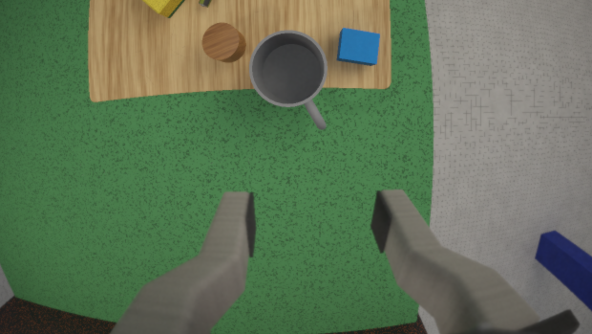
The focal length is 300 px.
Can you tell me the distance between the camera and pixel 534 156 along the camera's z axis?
1092mm

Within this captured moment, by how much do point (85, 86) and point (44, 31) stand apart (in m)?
0.149

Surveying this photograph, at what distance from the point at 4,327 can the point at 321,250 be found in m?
0.759

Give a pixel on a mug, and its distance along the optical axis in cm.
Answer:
[289, 71], 35.6 cm

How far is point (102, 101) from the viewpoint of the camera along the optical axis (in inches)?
14.78

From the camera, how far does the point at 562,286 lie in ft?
4.228

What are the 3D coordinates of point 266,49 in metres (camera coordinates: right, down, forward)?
(-0.032, -0.130, 0.315)

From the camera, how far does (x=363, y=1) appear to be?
1.094 ft

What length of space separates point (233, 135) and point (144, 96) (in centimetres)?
13.9

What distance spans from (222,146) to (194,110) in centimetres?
6.1

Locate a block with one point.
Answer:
[358,47]

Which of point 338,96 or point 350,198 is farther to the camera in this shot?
point 350,198

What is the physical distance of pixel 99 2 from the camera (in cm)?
33.5

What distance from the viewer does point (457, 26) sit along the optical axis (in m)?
0.974

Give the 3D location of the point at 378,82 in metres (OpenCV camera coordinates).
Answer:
(0.104, -0.106, 0.360)

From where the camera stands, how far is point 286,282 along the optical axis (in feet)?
1.442

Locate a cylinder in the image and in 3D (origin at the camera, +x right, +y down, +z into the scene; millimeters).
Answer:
[223,42], at (-81, -140, 313)

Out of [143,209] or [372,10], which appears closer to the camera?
[372,10]

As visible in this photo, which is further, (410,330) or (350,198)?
(410,330)

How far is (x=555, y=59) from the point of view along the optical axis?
3.186 feet
